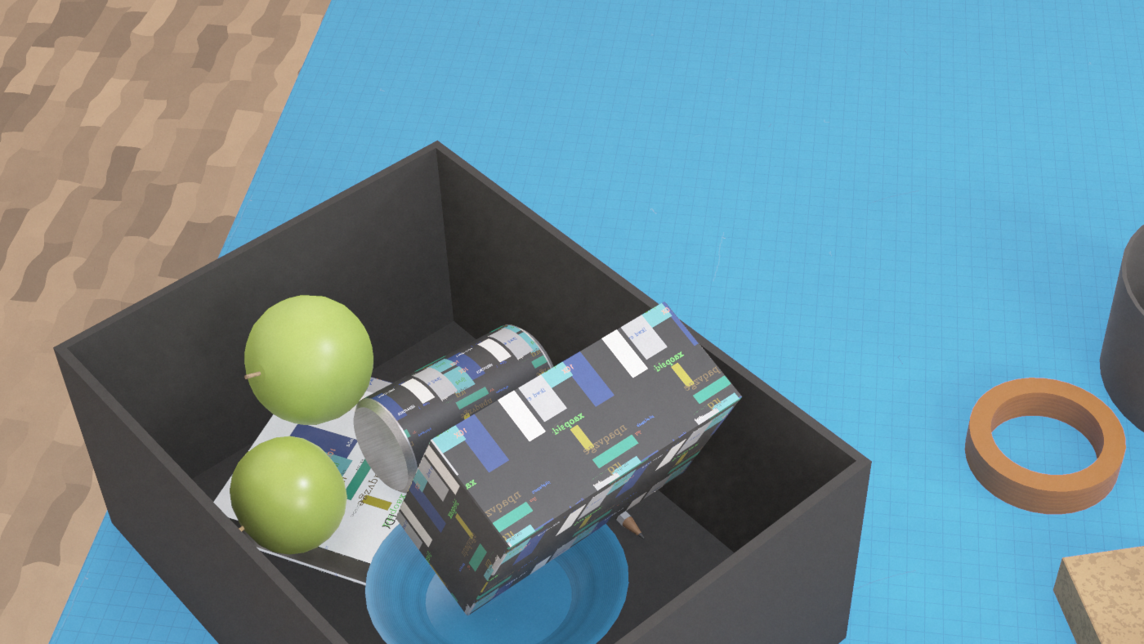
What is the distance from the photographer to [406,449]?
3.451ft

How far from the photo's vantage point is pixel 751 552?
0.929 metres

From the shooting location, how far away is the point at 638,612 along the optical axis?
1.107 metres

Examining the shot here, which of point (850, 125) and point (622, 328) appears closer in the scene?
point (622, 328)

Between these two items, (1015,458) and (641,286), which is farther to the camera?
(641,286)

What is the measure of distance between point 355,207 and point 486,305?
13.6cm

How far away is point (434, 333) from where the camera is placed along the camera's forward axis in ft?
4.248

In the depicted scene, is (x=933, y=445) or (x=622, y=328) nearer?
(x=622, y=328)

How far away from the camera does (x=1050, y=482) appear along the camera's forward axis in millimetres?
1148

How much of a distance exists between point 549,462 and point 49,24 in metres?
2.174

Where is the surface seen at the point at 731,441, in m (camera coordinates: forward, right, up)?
(1.071, 0.100, -0.075)

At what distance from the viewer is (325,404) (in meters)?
1.053

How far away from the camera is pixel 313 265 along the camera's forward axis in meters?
1.166

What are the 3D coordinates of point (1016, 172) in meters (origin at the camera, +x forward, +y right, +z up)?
(1.417, 0.366, 0.123)

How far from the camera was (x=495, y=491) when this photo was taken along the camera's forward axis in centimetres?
91.5

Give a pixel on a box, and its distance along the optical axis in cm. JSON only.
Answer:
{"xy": [563, 455], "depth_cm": 93.6}

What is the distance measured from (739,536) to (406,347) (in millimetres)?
307

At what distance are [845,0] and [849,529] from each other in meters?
0.738
